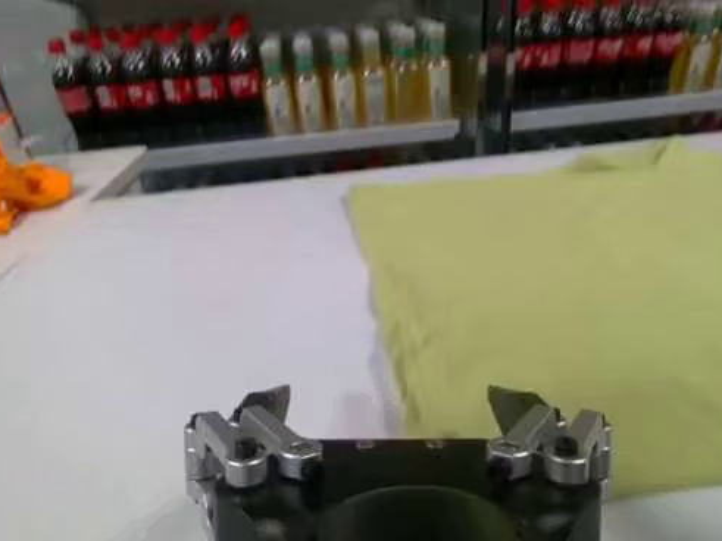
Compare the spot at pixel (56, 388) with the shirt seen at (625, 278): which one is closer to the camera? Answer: The spot at pixel (56, 388).
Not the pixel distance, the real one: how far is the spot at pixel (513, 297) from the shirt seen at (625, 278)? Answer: Roughly 9.1 centimetres.
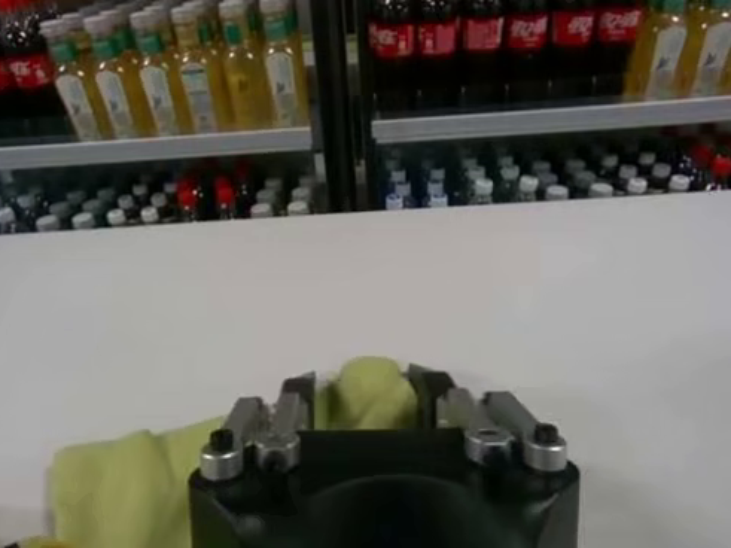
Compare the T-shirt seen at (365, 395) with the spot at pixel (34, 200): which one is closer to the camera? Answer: The T-shirt seen at (365, 395).
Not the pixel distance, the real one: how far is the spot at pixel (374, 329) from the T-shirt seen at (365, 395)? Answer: Roughly 3.6 centimetres.
